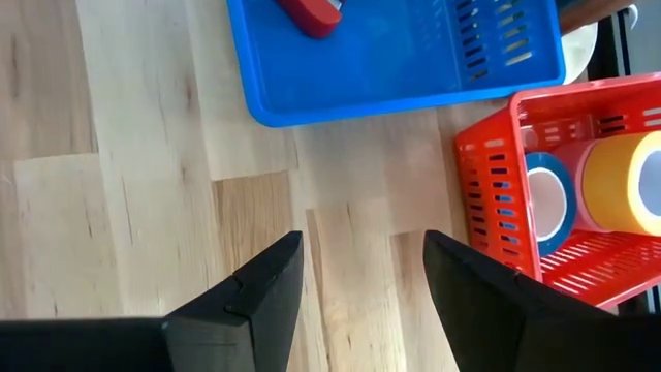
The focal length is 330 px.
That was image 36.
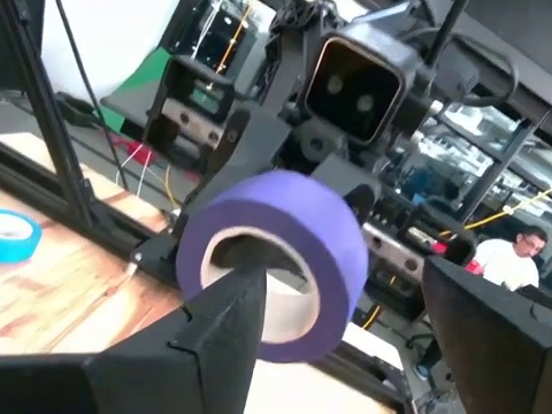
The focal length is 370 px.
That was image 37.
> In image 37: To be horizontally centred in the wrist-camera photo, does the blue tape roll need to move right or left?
Right.
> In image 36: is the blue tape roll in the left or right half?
Right.
